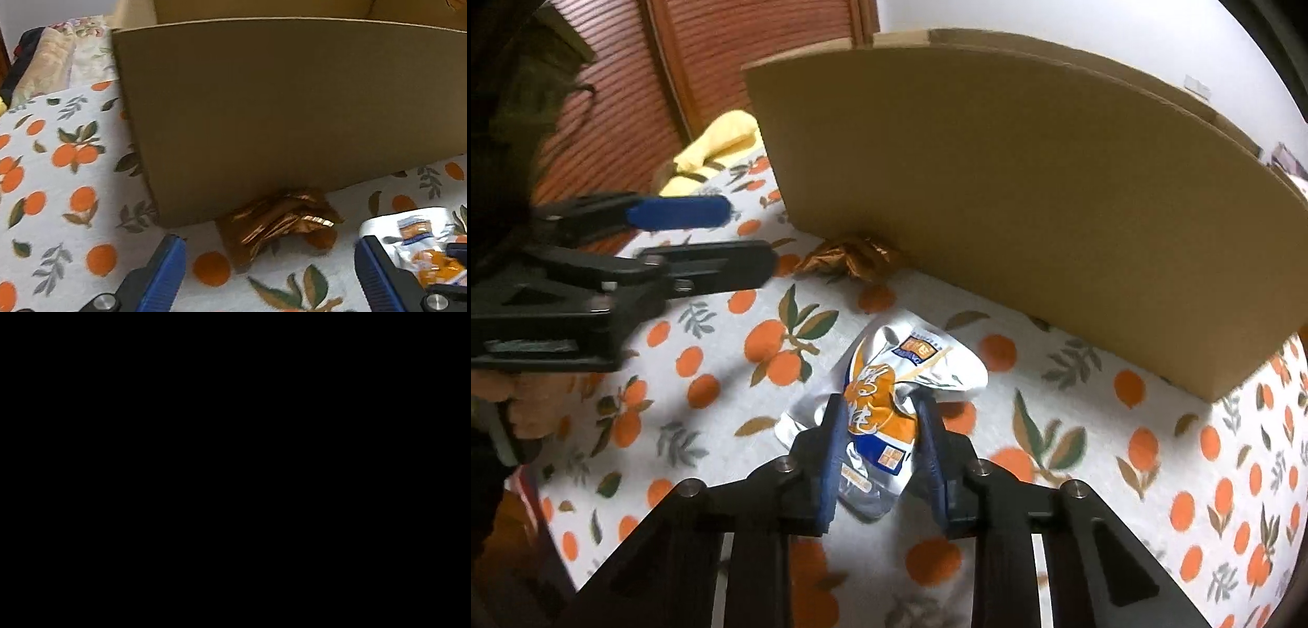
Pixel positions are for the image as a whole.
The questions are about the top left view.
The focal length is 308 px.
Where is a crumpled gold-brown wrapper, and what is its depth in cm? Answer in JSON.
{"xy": [285, 223], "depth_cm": 16.3}
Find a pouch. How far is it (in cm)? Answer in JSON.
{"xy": [419, 253], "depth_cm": 15.7}
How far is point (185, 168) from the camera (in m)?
0.139
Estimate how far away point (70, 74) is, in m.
0.705
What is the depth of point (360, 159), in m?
0.186
